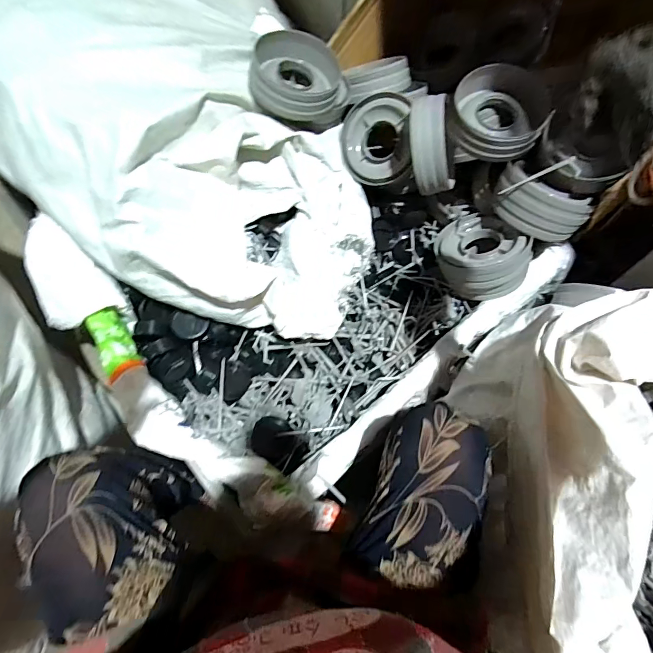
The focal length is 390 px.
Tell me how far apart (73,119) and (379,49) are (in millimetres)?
665

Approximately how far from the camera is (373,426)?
633 mm

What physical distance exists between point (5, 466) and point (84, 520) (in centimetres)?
23.1

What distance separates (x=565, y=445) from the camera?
18.19 inches

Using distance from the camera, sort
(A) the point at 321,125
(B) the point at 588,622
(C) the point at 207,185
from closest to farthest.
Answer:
(B) the point at 588,622
(C) the point at 207,185
(A) the point at 321,125

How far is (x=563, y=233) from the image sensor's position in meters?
0.693

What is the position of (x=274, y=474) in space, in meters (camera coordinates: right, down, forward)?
(-0.080, 0.228, 0.605)

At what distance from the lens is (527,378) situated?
1.697 ft

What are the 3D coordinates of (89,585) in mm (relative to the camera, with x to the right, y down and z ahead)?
(-230, 252, 382)

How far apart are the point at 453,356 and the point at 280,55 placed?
0.611 meters

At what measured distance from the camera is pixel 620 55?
29.1cm

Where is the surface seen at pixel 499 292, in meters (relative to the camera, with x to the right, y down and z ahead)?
(0.325, -0.064, 0.737)

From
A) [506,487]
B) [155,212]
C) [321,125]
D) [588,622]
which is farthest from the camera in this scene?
[321,125]

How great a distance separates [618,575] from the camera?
375 millimetres

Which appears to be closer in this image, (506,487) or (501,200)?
(506,487)

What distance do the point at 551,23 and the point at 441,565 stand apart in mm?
1043

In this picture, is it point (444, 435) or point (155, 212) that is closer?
point (444, 435)

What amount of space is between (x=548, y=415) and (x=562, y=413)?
1.7 centimetres

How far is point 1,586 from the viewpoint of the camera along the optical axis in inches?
19.49

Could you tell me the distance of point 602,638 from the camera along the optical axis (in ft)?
1.168

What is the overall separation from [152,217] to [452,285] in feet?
1.799

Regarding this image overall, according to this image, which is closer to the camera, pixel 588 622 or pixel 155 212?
pixel 588 622

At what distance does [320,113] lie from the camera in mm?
734
